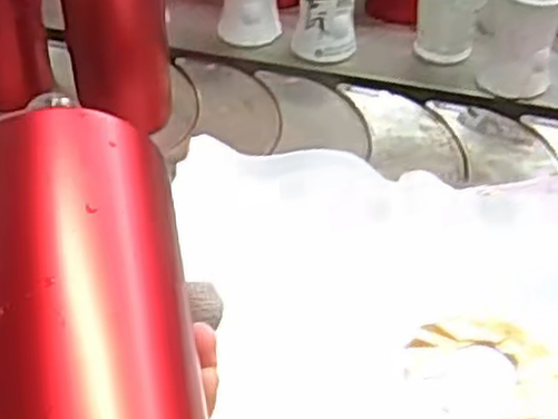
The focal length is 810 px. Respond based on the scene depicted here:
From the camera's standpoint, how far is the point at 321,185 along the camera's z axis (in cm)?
58.8

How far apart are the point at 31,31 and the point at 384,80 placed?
32.0 centimetres

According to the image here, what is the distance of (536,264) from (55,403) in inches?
16.07

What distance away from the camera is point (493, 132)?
722 mm

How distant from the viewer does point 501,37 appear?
74.6cm

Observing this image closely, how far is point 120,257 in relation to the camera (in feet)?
0.861

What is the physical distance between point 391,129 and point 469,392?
306 mm

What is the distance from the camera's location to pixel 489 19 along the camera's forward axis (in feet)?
2.461

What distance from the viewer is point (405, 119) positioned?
735mm

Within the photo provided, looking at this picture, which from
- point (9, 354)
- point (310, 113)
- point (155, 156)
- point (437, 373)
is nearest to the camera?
point (9, 354)

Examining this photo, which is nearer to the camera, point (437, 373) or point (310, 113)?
point (437, 373)

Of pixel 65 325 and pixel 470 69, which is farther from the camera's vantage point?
pixel 470 69

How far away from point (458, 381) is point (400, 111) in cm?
32.1

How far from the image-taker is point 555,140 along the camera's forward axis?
2.378 feet

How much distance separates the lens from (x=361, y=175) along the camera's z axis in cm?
59.5

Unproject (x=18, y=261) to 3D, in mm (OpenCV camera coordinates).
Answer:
(-83, 16, 250)

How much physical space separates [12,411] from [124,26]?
482 mm

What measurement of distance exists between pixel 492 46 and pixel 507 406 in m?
0.383

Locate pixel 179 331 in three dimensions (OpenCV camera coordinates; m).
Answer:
(-0.032, 0.039, 0.258)

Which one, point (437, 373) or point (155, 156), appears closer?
point (155, 156)

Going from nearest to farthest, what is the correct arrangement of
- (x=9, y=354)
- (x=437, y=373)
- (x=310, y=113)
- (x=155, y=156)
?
1. (x=9, y=354)
2. (x=155, y=156)
3. (x=437, y=373)
4. (x=310, y=113)

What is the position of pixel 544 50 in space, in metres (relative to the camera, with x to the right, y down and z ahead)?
(0.216, -0.129, 0.740)

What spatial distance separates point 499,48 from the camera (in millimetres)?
752
